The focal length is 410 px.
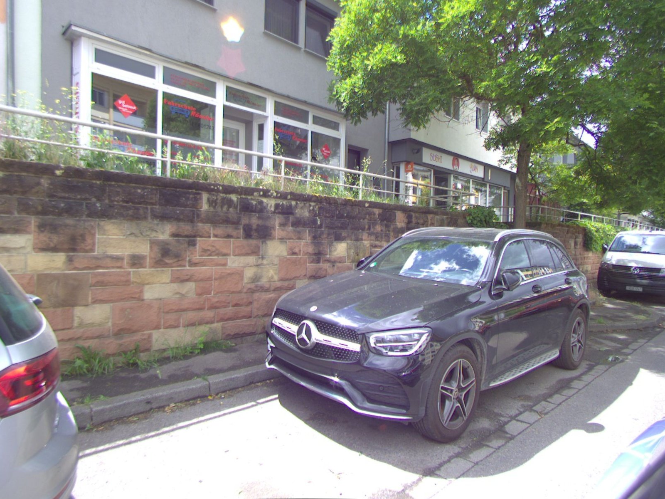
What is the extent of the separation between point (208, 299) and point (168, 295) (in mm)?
471

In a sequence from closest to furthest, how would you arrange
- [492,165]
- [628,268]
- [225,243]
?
1. [225,243]
2. [628,268]
3. [492,165]

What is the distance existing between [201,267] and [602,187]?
1143cm

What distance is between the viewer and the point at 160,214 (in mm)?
4147

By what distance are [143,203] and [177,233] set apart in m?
0.46

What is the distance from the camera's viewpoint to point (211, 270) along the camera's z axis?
15.1 feet

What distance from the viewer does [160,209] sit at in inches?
163

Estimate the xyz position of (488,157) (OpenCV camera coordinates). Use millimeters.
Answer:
(6307, -3605, 17209)

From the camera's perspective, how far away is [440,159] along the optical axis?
598 inches

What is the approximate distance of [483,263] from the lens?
4034 mm

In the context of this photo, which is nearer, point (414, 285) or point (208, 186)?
point (414, 285)

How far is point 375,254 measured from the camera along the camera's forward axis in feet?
16.1

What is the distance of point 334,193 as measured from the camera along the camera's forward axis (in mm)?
6472

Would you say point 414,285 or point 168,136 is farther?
point 168,136

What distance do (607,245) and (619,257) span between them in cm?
103

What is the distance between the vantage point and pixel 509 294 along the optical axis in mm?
3812

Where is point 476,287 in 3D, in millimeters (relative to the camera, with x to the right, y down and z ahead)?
(1232, 318, 3656)

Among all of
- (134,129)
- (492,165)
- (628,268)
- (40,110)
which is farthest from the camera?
(492,165)

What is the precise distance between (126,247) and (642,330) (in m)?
8.40

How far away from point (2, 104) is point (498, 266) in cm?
460

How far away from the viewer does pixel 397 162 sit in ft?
46.4

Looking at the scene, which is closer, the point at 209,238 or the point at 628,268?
the point at 209,238

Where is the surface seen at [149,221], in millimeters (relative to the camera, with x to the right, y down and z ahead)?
(-1876, -275, 4097)
